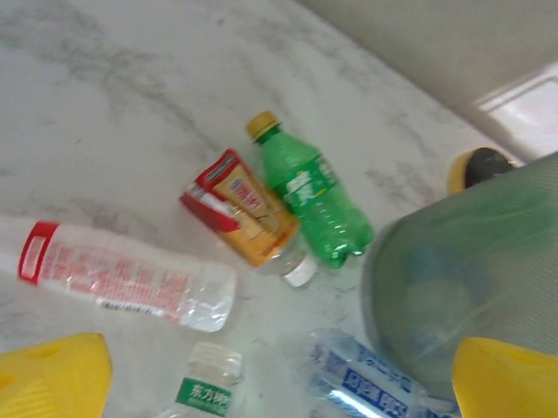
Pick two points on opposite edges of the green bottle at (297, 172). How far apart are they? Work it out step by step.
True size ≈ 15.8 cm
Endpoints: (258, 114), (353, 254)
Apparent size = √((353 − 258)² + (254 − 114)²) = 169 px
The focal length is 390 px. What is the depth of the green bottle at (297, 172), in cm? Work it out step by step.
Distance = focal length × true size / apparent size = 390 × 15.8 / 169 = 36.5 cm
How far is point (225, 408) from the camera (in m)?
0.288
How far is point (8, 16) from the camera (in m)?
0.313
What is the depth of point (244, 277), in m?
0.358
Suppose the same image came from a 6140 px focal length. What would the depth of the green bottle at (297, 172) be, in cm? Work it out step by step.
Distance = focal length × true size / apparent size = 6140 × 15.8 / 169 = 574.0 cm
